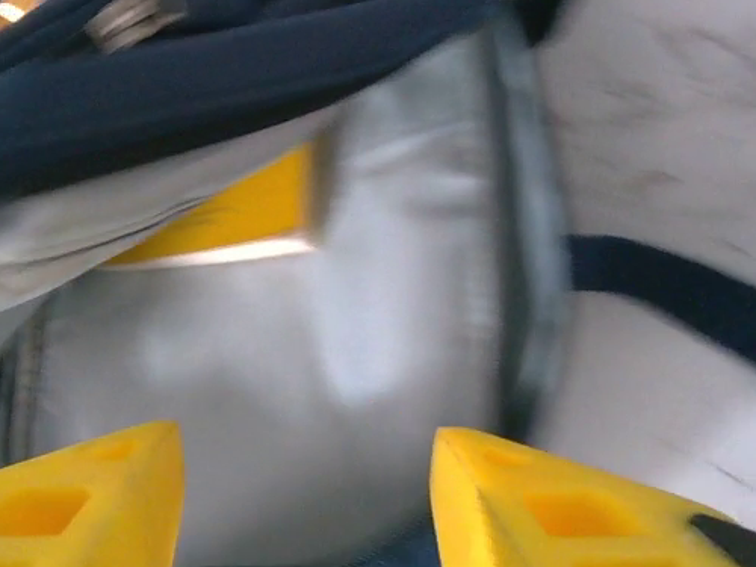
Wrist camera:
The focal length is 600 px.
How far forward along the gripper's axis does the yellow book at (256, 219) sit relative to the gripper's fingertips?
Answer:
166 millimetres ahead.
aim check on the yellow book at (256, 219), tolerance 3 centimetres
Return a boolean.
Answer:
False
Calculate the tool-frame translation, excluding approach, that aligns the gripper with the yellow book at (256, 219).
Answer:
Go 24 millimetres left and 34 millimetres down.
